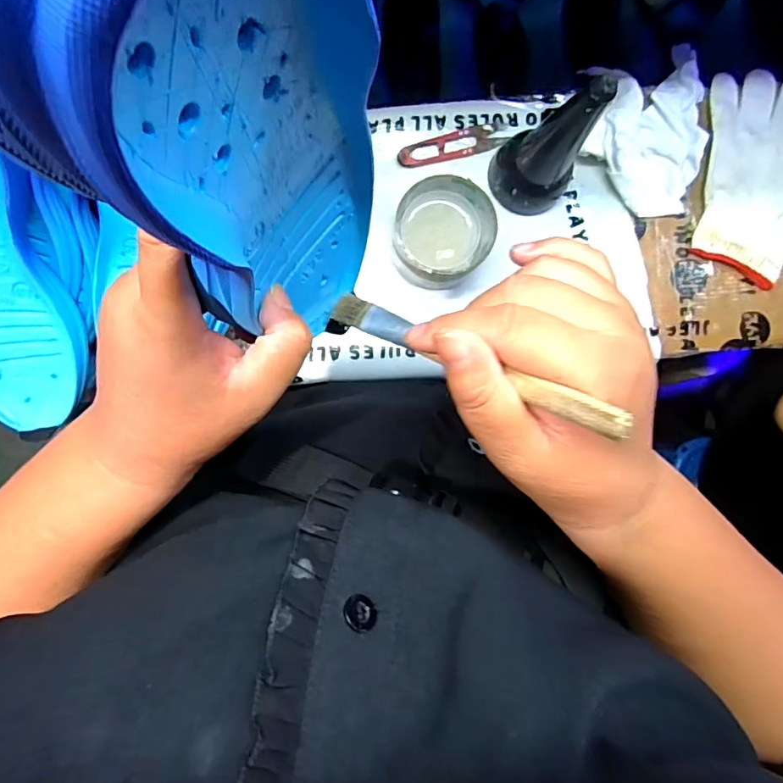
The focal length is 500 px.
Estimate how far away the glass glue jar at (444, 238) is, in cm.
42.0
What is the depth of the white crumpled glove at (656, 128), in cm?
44.4
